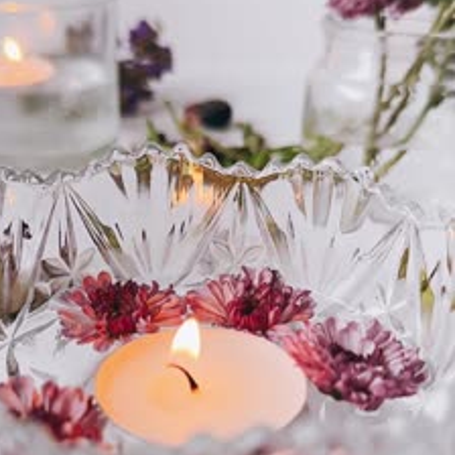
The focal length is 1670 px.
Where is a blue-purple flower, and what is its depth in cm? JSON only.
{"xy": [143, 66], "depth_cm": 74.5}
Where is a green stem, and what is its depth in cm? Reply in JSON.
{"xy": [378, 92], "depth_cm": 65.1}
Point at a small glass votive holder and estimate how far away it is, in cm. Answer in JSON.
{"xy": [33, 72], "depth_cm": 69.1}
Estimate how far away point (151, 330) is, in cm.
51.4
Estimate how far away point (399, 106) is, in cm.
64.7
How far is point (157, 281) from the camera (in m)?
0.53
